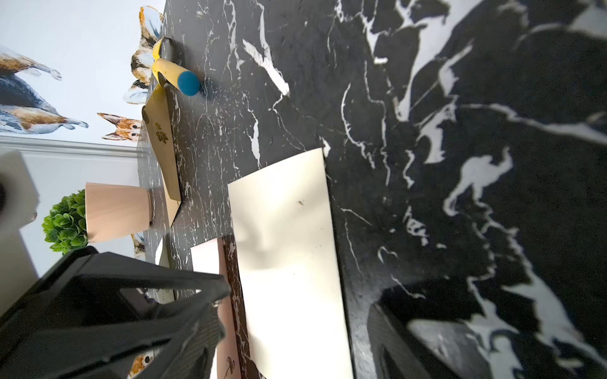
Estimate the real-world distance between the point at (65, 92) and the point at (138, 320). Close to 26.6 inches.
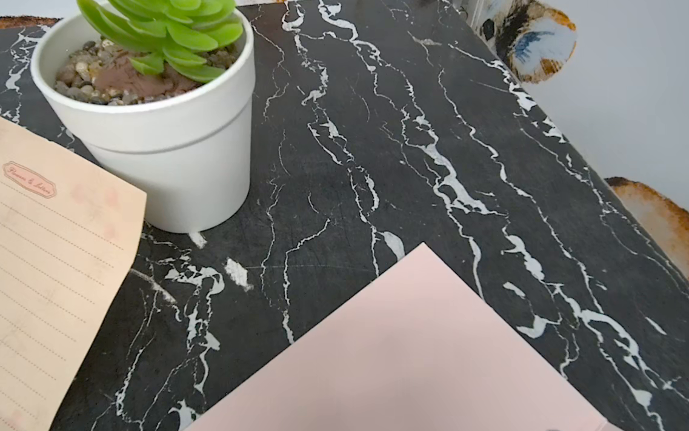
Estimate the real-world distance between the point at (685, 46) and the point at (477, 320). Close to 8.9 inches.
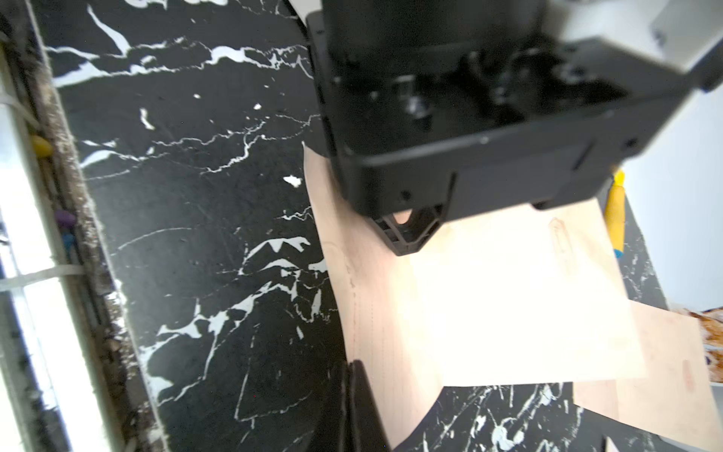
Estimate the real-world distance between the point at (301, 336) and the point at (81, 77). Close to 5.8 inches.
